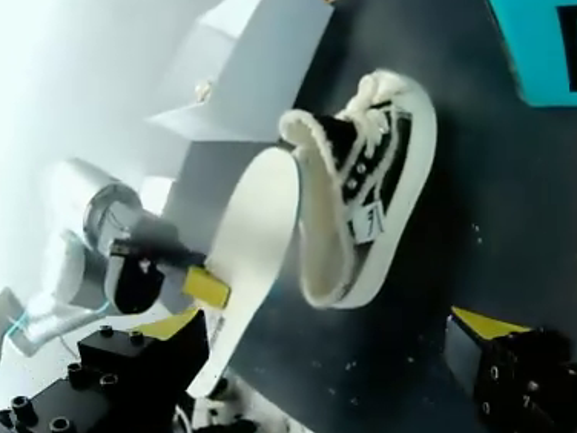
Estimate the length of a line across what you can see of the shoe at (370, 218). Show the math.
Physical size ≈ 18.5 cm
Edge pixels: (354, 99), (380, 287)
Size in the image = sqrt((380 - 354)^2 + (287 - 99)^2) = 190 px
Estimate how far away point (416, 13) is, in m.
0.40
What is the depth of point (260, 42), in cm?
45.4
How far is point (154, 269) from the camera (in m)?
0.29
